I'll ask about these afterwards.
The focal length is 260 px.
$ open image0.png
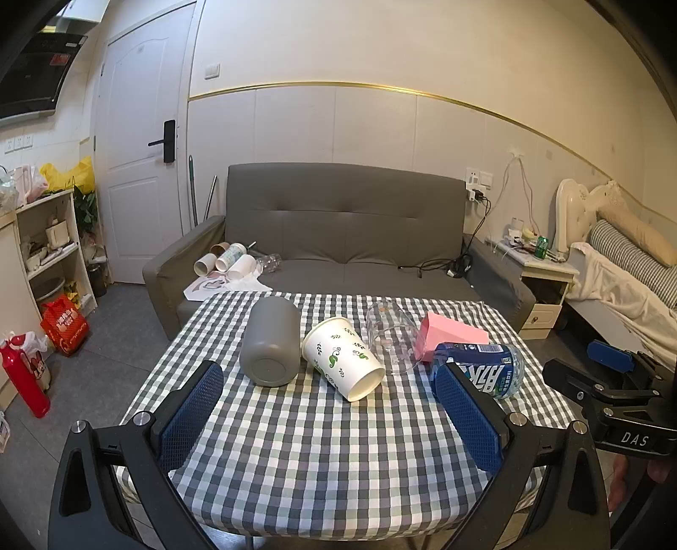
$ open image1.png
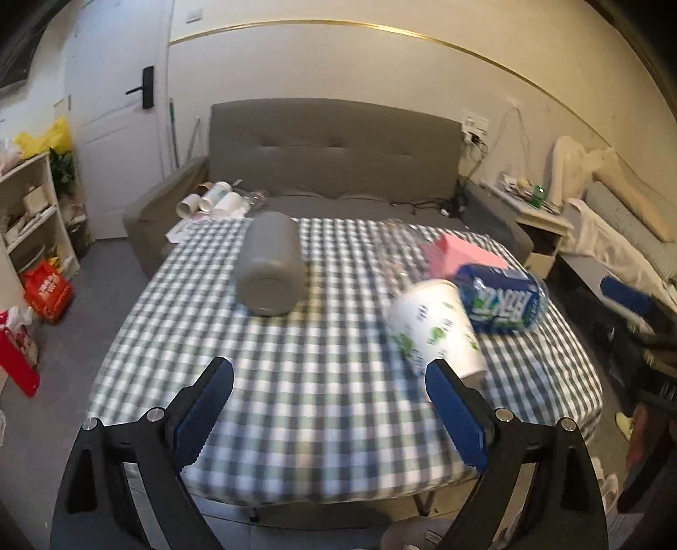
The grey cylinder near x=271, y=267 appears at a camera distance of 219mm.
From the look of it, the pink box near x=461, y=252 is 272mm from the camera.
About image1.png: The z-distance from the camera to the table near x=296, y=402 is 185mm.
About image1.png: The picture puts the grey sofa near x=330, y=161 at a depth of 1017mm.
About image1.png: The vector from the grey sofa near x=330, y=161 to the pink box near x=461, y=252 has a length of 911mm.
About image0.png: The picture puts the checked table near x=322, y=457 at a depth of 210mm.
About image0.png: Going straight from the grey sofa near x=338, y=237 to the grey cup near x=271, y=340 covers 947mm.
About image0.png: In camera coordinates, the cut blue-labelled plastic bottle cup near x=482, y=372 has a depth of 240mm.
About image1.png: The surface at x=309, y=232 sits 393mm from the camera.
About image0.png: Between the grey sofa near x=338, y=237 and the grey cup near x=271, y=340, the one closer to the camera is the grey cup.
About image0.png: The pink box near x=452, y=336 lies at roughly 306mm from the camera.
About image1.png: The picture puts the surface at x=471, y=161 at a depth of 1084mm.
